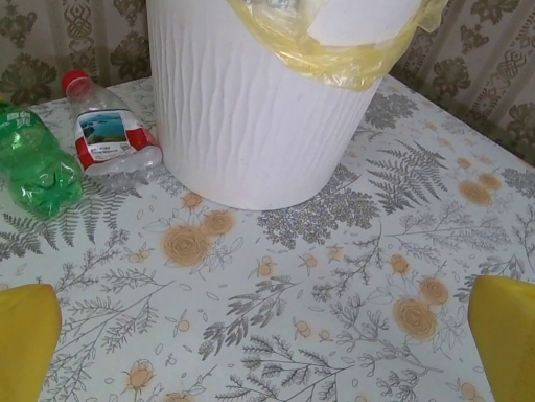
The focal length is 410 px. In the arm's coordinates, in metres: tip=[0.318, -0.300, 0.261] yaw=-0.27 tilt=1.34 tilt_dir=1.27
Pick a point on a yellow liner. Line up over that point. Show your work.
Yellow liner: pixel (333, 25)
Going straight down, the gripper lands: below the image
Offset right in the image ≈ 0.053 m
Offset up in the image ≈ 0.211 m
Image right, in the arm's axes = (cos(yaw), sin(yaw)) = (cos(-0.27), sin(-0.27)) = (0.964, -0.267)
Image up, in the arm's axes = (-sin(yaw), cos(yaw)) = (0.267, 0.964)
Move = offset right · image right + offset up · image up = 0.053 · (0.964, -0.267) + 0.211 · (0.267, 0.964) = (0.107, 0.189) m
Target = tip + move = (0.318, -0.300) + (0.107, 0.189) = (0.425, -0.111) m
Length of the move = √(0.107² + 0.189²) = 0.217 m
Lined up already (within 0.02 m)? 0.217 ≥ 0.02, so no
